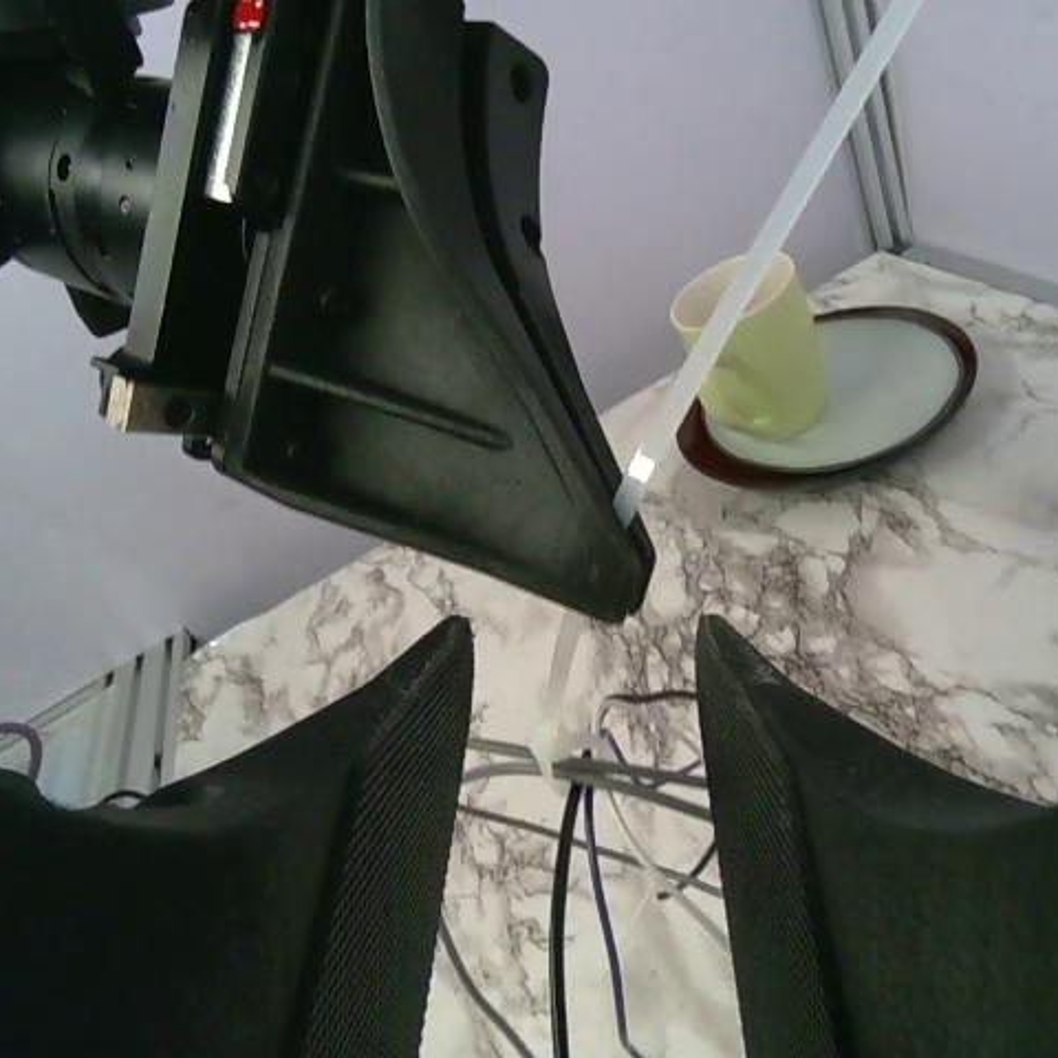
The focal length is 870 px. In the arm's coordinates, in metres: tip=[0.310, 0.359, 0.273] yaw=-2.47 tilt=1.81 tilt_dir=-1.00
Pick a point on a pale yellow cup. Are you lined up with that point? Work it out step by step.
Pale yellow cup: at (763, 391)
Going straight down, the gripper lands: below the picture
Gap right in the picture: about 0.041 m
Gap up in the picture: about 0.386 m
Picture right, in the arm's axes = (cos(yaw), sin(yaw)) = (cos(-2.47), sin(-2.47)) = (-0.783, -0.622)
Picture up, in the arm's axes = (-sin(yaw), cos(yaw)) = (0.622, -0.783)
Move = gap right * picture right + gap up * picture up = 0.041 * (-0.783, -0.622) + 0.386 * (0.622, -0.783) = (0.208, -0.328) m
Goal = tip + move = (0.310, 0.359) + (0.208, -0.328) = (0.518, 0.031) m
Distance to move = sqrt(0.208^2 + (-0.328)^2) = 0.388 m
Lined up (within 0.02 m)? 0.388 >= 0.02, so no
